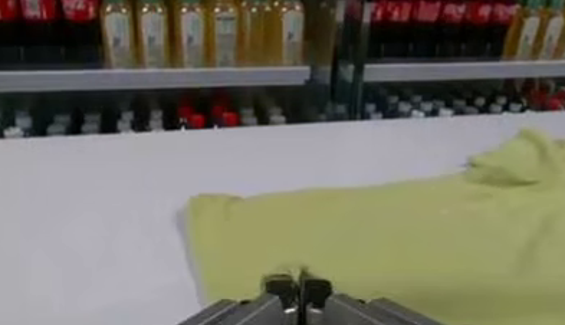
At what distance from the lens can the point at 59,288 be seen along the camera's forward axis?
28.3cm

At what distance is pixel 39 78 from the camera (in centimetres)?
89.9

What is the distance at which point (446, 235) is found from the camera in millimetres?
362

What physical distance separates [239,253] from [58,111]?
3.110 ft

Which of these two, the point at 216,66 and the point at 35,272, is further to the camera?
the point at 216,66

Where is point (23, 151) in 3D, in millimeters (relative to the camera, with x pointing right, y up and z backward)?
(-245, 10, -439)

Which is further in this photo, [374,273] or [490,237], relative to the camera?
[490,237]

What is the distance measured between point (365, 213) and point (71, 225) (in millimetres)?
225

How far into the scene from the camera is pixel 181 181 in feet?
1.342

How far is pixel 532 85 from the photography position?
144.5 centimetres

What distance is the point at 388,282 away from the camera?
305 millimetres

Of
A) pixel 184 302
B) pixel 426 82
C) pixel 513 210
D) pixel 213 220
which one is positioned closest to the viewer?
pixel 184 302

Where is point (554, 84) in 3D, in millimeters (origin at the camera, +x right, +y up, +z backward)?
(836, 240, -1483)

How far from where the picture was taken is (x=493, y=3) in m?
1.159

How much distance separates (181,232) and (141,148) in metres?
0.150

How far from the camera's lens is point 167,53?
982 millimetres

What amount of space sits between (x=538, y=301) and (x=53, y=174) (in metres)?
0.381

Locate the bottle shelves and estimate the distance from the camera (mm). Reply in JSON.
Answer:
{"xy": [210, 29], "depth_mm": 990}
